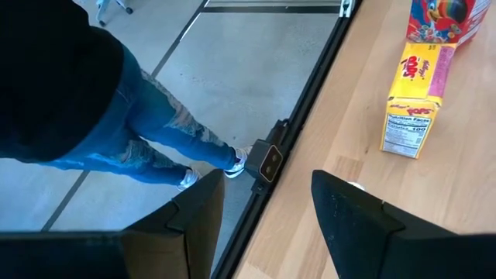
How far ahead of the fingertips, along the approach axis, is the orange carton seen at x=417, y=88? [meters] 0.126
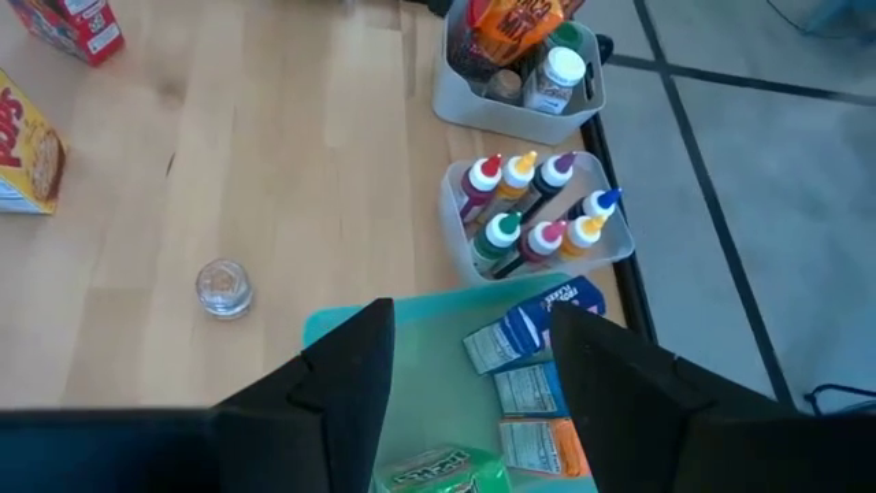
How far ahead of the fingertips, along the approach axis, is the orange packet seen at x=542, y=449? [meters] 0.162
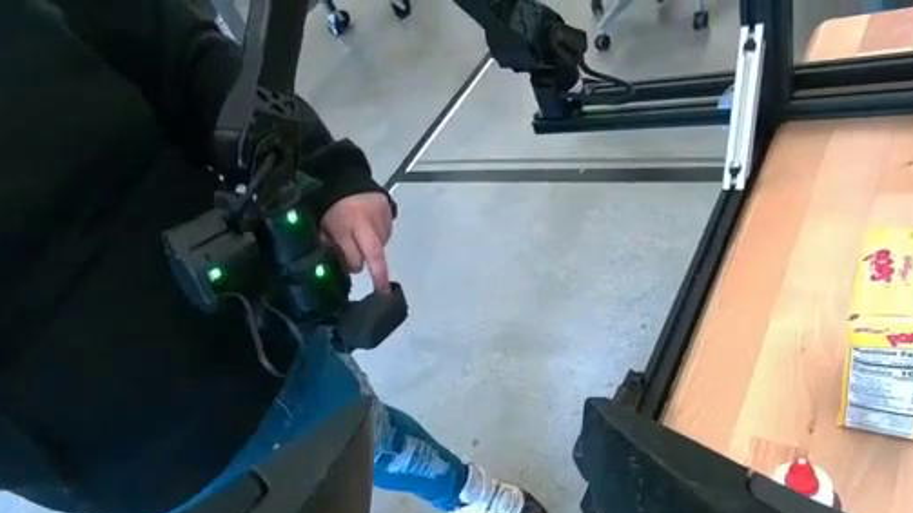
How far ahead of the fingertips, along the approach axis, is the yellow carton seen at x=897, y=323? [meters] 0.190
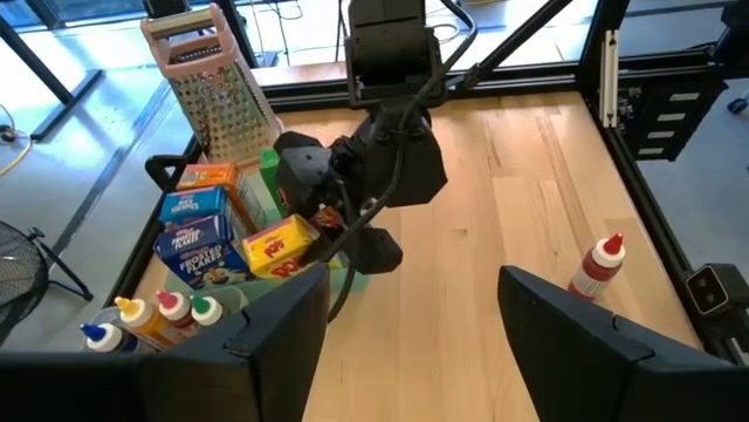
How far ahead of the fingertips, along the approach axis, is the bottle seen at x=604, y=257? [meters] 0.251
